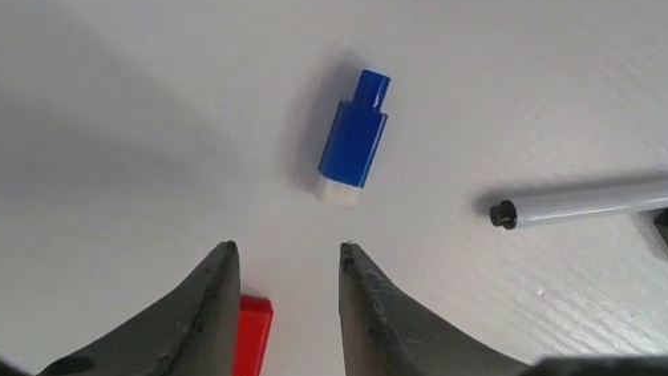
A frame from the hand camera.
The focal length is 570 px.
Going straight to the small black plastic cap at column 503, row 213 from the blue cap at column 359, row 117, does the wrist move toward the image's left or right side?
right
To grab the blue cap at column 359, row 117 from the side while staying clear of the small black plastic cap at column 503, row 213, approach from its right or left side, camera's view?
left
